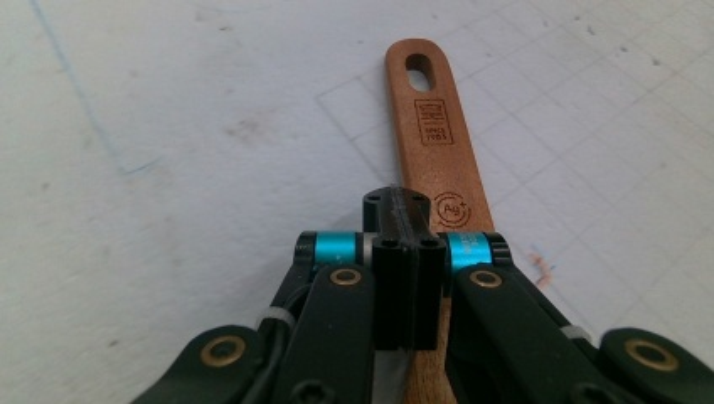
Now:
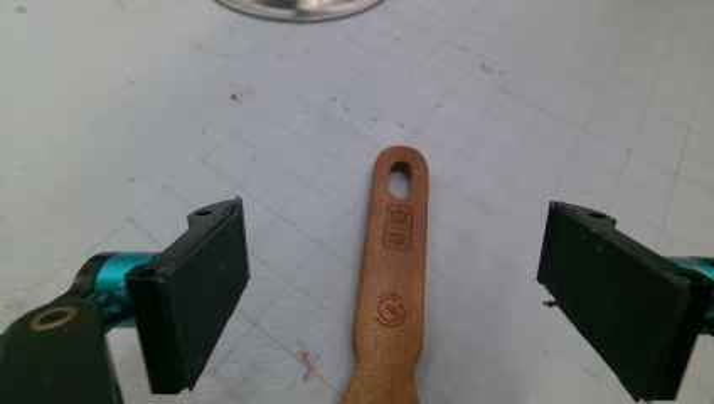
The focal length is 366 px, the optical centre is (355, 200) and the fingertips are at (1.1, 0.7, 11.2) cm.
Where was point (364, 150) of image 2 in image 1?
[612, 76]
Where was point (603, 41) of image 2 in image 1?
out of view
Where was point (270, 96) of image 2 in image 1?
[506, 0]
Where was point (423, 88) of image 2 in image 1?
[685, 30]
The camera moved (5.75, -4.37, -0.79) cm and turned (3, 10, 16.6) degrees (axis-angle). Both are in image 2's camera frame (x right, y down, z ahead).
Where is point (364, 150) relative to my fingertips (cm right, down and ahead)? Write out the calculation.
In image 1: (612, 76)
Lens distortion: small
Corrected for the turn = (612, 76) rotated by (-3, -10, -16.6) degrees = (486, 55)
Shift in x = 486 - 364 = 122 px
Pixels from centre = 486 - 355 = 131 px
Depth = (focal length * move right - pixels from centre * move ahead) / shift = (366 * 5.75 - 131 * (-0.79)) / 122 = (2104.5 - (-103.49)) / 122 = 2207.99 / 122 = 18.1 cm
Right of the camera = (x - centre x) * depth / focal length = (364 - 355) * 18.1 / 366 = 0.4 cm
Down from the camera = (y - centre y) * depth / focal length = (150 - 200) * 18.1 / 366 = -2.5 cm
Offset = (right, down, depth) - fingertips = (0.4, -2.5, 18.1) - (1.1, 0.7, 11.2) = (-0.7, -3.2, 6.9) cm
Between the fingers? no
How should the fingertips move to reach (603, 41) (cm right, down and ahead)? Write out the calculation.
In image 1: out of view, so can't triangulate
Estimated depth ≈ 24.2 cm
Right of the camera ≈ 16.6 cm
Down from the camera ≈ -10.7 cm
Offset = (right, down, depth) - fingertips = (16.6, -10.7, 24.2) - (1.1, 0.7, 11.2) = (15.5, -11.4, 13.0) cm
Between the fingers? no
